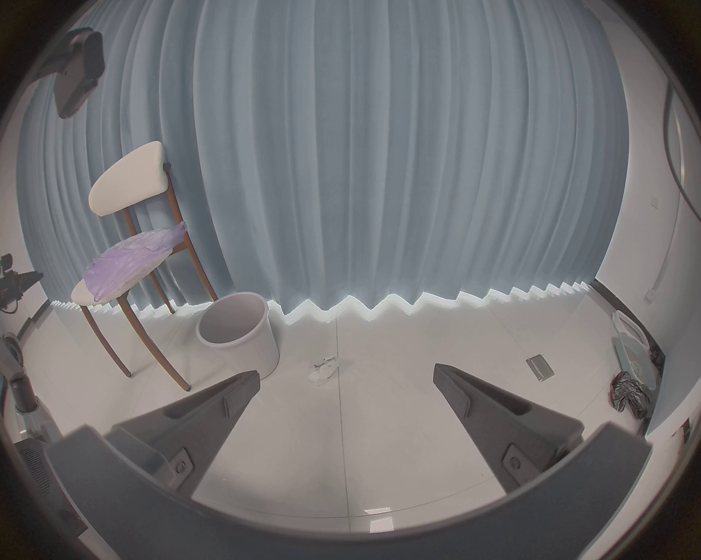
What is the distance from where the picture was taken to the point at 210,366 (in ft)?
1.934

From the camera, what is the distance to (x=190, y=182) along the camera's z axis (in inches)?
20.12

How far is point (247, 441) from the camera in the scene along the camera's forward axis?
1.301ft

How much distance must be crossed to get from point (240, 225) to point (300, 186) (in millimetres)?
275

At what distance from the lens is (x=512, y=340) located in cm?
65.3

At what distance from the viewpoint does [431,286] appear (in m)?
0.858

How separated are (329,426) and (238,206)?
0.777m

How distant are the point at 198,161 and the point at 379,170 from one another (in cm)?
64.8

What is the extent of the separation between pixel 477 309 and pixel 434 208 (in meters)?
0.576

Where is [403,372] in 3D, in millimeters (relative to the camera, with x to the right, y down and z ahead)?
(187, 315, 603)

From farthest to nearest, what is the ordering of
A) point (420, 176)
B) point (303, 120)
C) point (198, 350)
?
point (198, 350) > point (420, 176) > point (303, 120)

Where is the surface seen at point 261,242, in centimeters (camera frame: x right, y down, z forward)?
(-32.6, -14.2, 65.7)

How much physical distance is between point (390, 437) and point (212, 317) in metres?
0.657

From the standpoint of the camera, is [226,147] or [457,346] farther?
[457,346]

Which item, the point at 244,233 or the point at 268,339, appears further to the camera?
the point at 244,233

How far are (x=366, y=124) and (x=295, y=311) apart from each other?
0.786m

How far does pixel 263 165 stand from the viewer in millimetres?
491

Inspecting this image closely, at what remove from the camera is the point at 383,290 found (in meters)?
0.832

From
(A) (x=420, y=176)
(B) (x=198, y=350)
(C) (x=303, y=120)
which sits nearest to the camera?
(C) (x=303, y=120)

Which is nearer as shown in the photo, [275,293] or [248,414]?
[248,414]

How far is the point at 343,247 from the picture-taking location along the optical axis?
0.714 meters

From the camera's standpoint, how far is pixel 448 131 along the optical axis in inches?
17.90

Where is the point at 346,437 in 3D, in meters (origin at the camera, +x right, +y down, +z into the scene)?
(-0.008, 0.433, 0.433)
